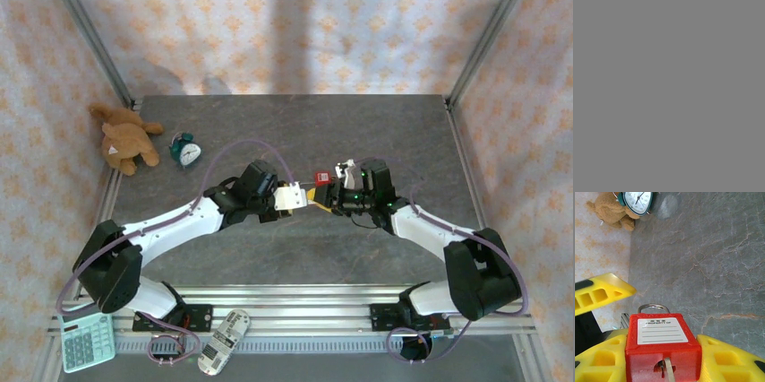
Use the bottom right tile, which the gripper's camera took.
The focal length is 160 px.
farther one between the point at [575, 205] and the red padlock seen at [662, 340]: The point at [575, 205]
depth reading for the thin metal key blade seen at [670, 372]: 68 millimetres
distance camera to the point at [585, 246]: 631 millimetres
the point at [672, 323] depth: 95 millimetres
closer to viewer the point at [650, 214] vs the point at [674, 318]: The point at [674, 318]
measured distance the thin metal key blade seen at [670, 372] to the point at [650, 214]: 470 millimetres
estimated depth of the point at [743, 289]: 191 millimetres
